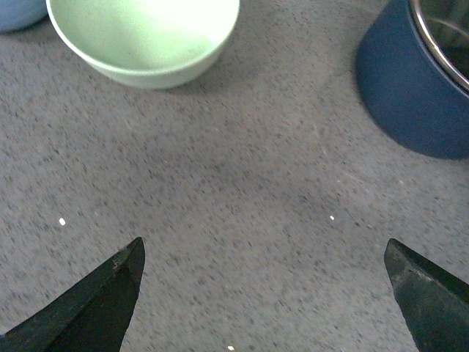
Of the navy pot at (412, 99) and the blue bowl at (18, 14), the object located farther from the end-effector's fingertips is the blue bowl.
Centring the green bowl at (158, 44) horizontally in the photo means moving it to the right.
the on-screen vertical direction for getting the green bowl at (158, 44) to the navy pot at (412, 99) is down
